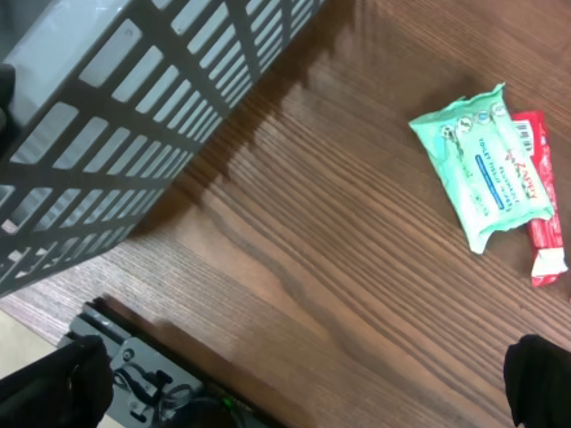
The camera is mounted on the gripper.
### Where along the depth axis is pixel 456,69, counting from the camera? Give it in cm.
Depth: 36.5 centimeters.

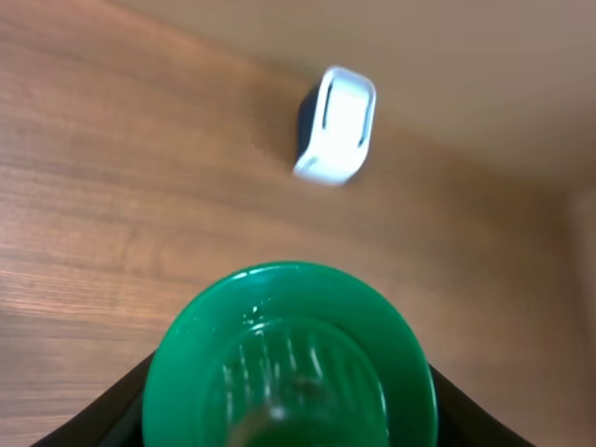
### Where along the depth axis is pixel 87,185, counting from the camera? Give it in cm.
Depth: 42.3 centimeters.

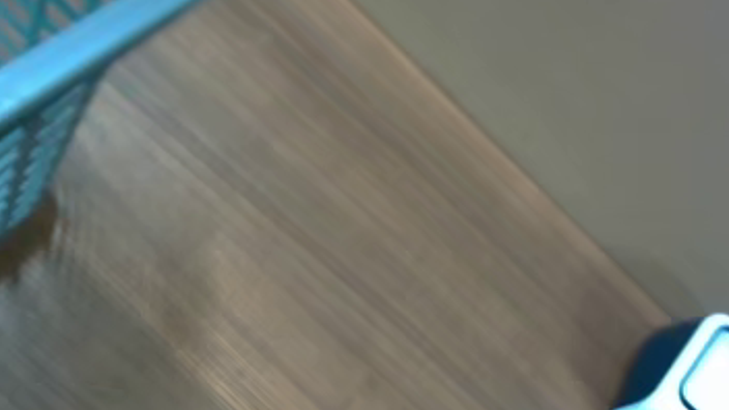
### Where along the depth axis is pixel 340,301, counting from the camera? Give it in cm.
Depth: 54.1 centimeters.

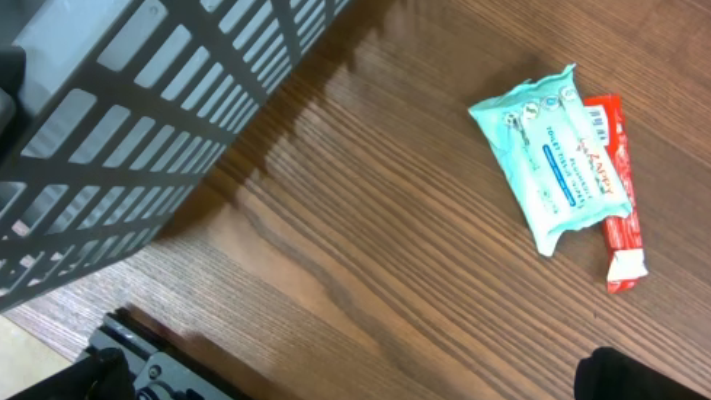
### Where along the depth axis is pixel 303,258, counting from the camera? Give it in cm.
Depth: 37.6 centimeters.

